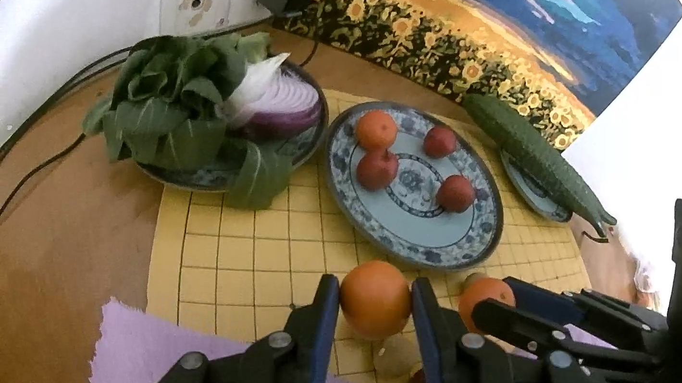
Question: If this picture were rotated 90 degrees counterclockwise, which of the orange near (375, 295) or the cucumber would be further left?
Answer: The cucumber.

Question: Sliding the camera sideways to centre the cucumber, which way should it move, right or left?
Answer: Right.

Question: To line the orange near (375, 295) up horizontally with the cucumber in the image, which way should it slide, right or left?
Answer: Right.

Question: Which direction should the cucumber be pushed, toward the camera or away from the camera, so it ends up the same distance from the lens as the orange near (375, 295)?
Answer: Toward the camera.

Question: With y measured upward from the image's bottom edge, which of the orange near (375, 295) or the cucumber comes first when sorting by y ascending?
Answer: The orange.

Question: Assuming identical actual sizes, which would cover more pixels: the cucumber or the orange near (375, 295)?
Answer: The orange.

